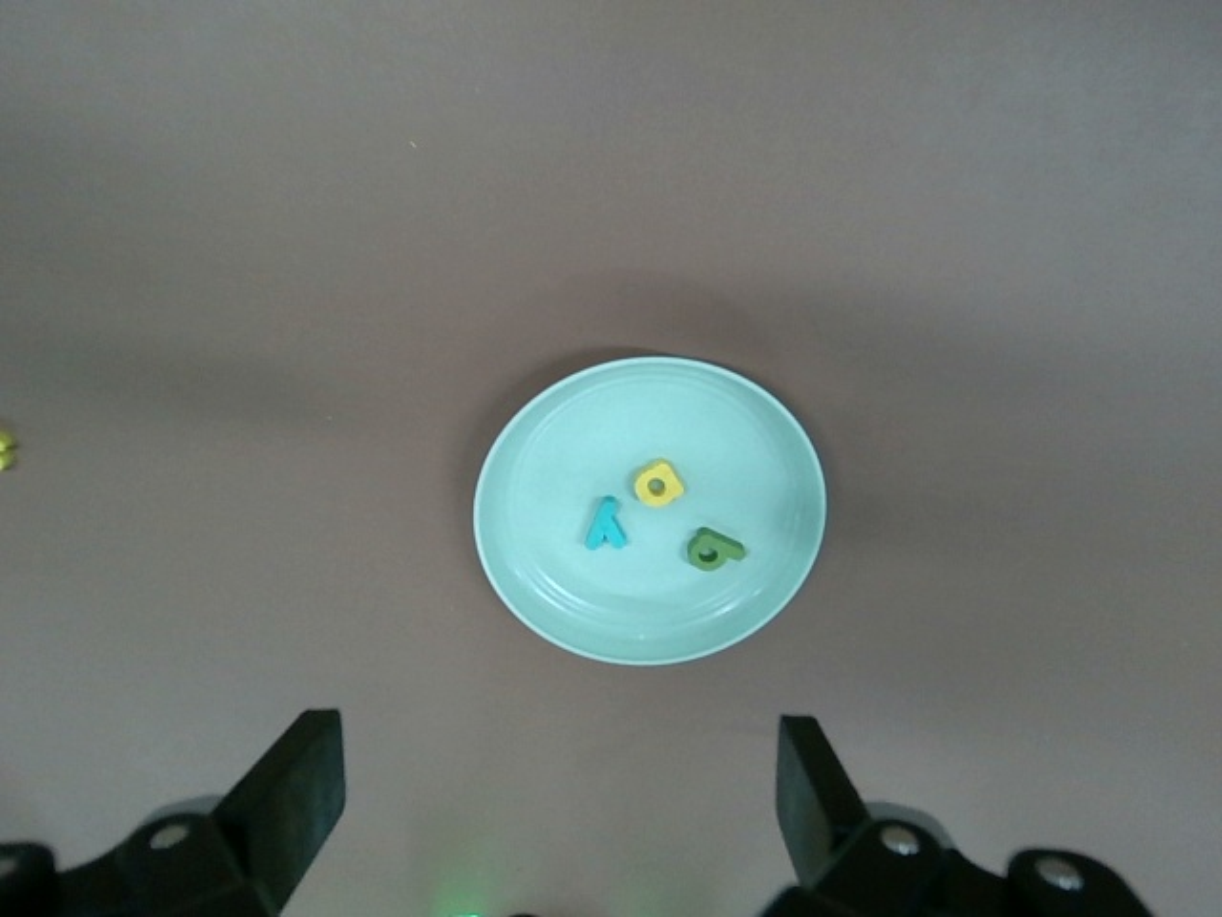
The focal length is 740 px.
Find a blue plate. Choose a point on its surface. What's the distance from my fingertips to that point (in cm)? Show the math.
Where the fingertips would meet: at (567, 730), depth ≈ 16.4 cm
Blue plate: at (634, 606), depth ≈ 46.5 cm
Forward = object depth - fingertip depth = 46.5 - 16.4 = 30.1 cm
Right of the fingertips ≈ 2.3 cm
Down from the fingertips ≈ 3.1 cm
Distance = sqrt(forward^2 + right^2 + down^2) = sqrt(30.1^2 + 2.3^2 + 3.1^2) = 30.3 cm
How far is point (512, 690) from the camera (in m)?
0.495
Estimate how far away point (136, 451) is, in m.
0.418
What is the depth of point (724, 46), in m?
0.342
